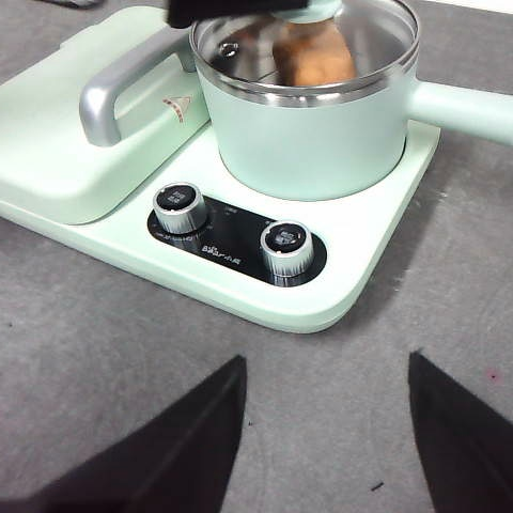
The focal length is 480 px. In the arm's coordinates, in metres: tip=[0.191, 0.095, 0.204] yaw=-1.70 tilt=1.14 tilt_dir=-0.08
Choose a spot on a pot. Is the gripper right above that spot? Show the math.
Pot: at (322, 141)
Where the gripper would land: below the image
Error right in the image ≈ -0.010 m
Error up in the image ≈ 0.207 m
Image right, in the arm's axes = (cos(yaw), sin(yaw)) = (cos(-1.70), sin(-1.70)) = (-0.129, -0.992)
Image up, in the arm's axes = (-sin(yaw), cos(yaw)) = (0.992, -0.129)
Move = error right × image right + error up × image up = -0.010 × (-0.129, -0.992) + 0.207 × (0.992, -0.129) = (0.207, -0.017) m
Target = tip + move = (0.191, 0.095) + (0.207, -0.017) = (0.398, 0.078) m
Distance to move = √(0.207² + (-0.017)²) = 0.208 m
Lined up (within 0.02 m)? 0.208 ≥ 0.02, so no
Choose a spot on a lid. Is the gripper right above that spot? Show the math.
Lid: at (296, 59)
Where the gripper would land: below the image
Error right in the image ≈ -0.025 m
Error up in the image ≈ 0.265 m
Image right, in the arm's axes = (cos(yaw), sin(yaw)) = (cos(-1.70), sin(-1.70)) = (-0.129, -0.992)
Image up, in the arm's axes = (-sin(yaw), cos(yaw)) = (0.992, -0.129)
Move = error right × image right + error up × image up = -0.025 × (-0.129, -0.992) + 0.265 × (0.992, -0.129) = (0.266, -0.009) m
Target = tip + move = (0.191, 0.095) + (0.266, -0.009) = (0.457, 0.086) m
Distance to move = √(0.266² + (-0.009)²) = 0.266 m
Lined up (within 0.02 m)? 0.266 ≥ 0.02, so no
